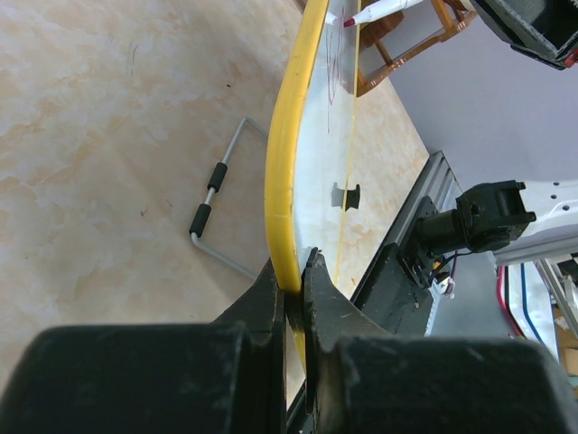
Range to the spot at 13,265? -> The spot at 13,265 sits about 187 mm away.
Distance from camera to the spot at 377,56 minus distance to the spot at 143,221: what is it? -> Around 382 mm deeper.
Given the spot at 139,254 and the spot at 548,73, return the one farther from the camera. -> The spot at 548,73, by depth.
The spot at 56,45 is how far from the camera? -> That's 240 mm.
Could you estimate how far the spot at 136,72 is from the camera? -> I'd estimate 280 mm.
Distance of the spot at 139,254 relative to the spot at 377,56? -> About 562 mm, straight-line.
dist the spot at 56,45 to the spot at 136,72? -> 55 mm
